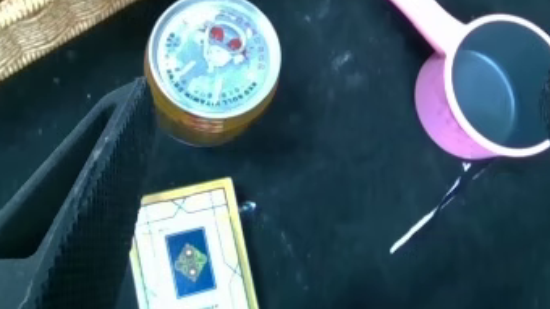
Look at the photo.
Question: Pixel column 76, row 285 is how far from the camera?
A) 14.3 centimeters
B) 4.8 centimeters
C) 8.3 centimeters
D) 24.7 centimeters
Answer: C)

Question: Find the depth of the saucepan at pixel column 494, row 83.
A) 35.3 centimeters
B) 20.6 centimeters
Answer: A)

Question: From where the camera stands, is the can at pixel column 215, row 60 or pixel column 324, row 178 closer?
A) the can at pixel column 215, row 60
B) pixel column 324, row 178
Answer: A)

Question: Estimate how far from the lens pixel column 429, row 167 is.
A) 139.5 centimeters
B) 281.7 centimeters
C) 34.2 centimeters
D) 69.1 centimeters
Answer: C)

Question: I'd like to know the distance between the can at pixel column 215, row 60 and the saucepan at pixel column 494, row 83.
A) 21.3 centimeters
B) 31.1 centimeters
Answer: A)

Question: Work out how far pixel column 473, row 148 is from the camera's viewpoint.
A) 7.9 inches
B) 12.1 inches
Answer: B)

